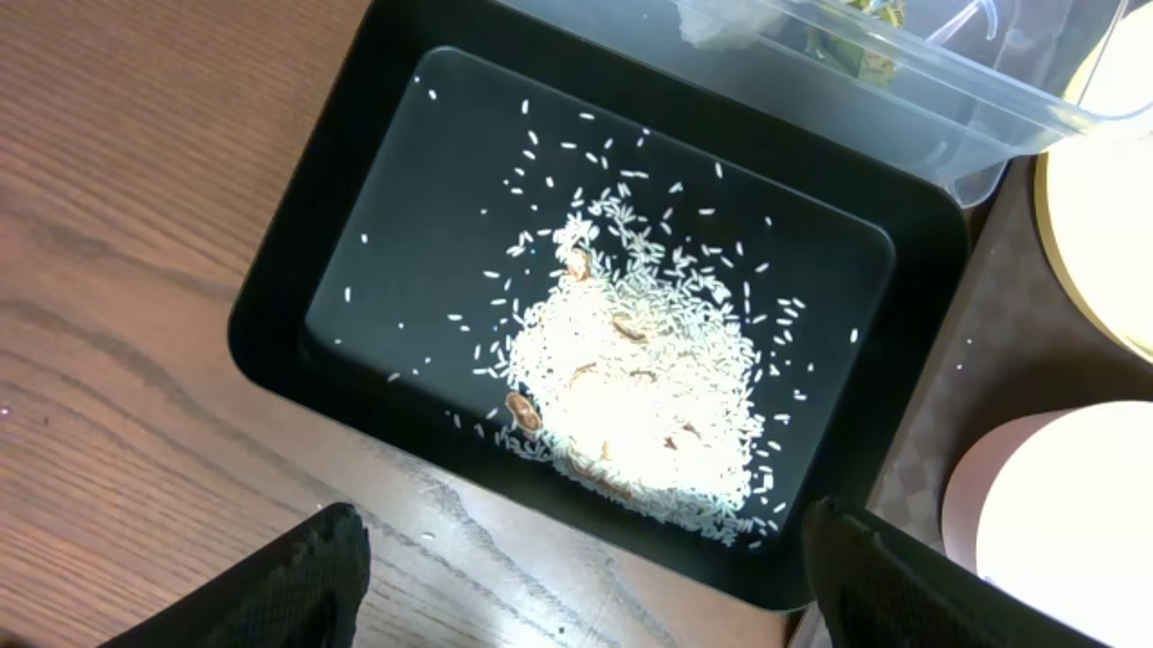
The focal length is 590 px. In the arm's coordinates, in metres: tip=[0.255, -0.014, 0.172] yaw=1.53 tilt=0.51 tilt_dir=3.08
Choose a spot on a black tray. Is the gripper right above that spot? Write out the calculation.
Black tray: pixel (862, 245)
Where the gripper would land: (575, 416)
Offset right in the picture ≈ 0.135 m
Offset up in the picture ≈ 0.082 m
Picture right, in the arm's axes = (cos(yaw), sin(yaw)) = (cos(1.53), sin(1.53)) = (0.041, 0.999)
Picture up, in the arm's axes = (-sin(yaw), cos(yaw)) = (-0.999, 0.041)
Move = offset right · picture right + offset up · picture up = 0.135 · (0.041, 0.999) + 0.082 · (-0.999, 0.041) = (-0.076, 0.138) m
Goal = tip + move = (0.255, -0.014) + (-0.076, 0.138) = (0.179, 0.124) m
Length of the move = √((-0.076)² + 0.138²) = 0.158 m
Lined up (within 0.02 m)? 0.158 ≥ 0.02, so no
